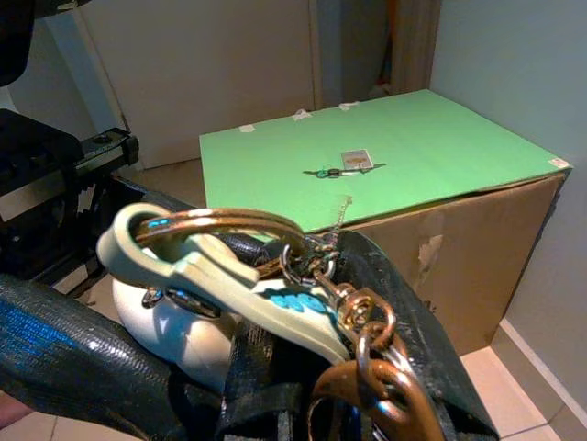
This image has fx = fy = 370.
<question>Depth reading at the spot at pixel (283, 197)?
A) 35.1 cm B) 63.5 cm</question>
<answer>B</answer>
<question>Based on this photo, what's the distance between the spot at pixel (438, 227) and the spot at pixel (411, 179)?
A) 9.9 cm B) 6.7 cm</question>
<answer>A</answer>
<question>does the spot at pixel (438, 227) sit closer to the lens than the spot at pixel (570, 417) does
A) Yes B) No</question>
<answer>A</answer>
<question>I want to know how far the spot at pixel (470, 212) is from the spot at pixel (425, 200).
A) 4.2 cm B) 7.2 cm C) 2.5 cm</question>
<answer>B</answer>
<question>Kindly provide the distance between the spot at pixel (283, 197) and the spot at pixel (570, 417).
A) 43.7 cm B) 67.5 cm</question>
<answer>B</answer>
